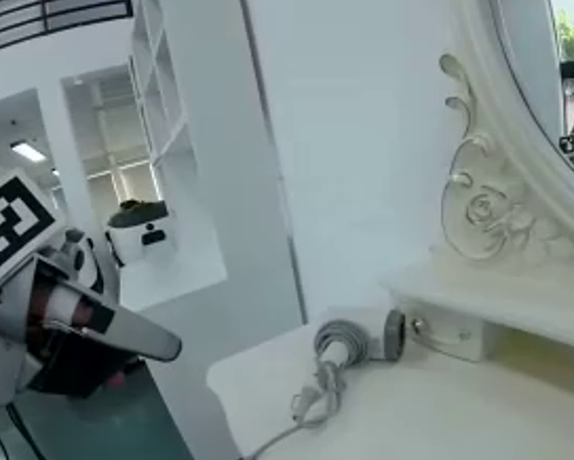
- direct distance pixel (537, 222)–pixel (298, 292) (centimetres): 87.2
- pixel (5, 399) z-depth (centimetres): 16.1
- farther from camera (pixel (22, 296) vs pixel (311, 290)): pixel (311, 290)
- z offset pixel (72, 444) from pixel (537, 222) (centimetres): 92.6
- dist pixel (311, 290) to pixel (127, 439) (centimetres): 125.3
- depth reading for pixel (127, 439) (centimetres): 129.2
- pixel (298, 292) range from camera (centimetres): 116.1
